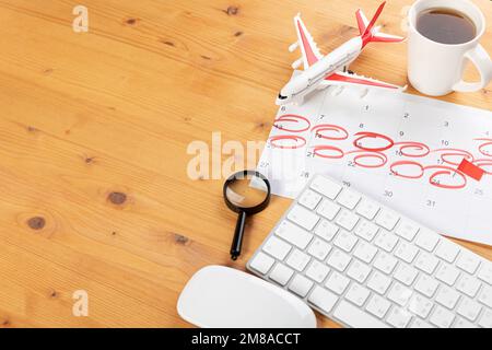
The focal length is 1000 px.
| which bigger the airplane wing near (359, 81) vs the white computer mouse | The white computer mouse |
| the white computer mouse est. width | 0.046 meters |
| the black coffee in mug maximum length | 0.056 meters |
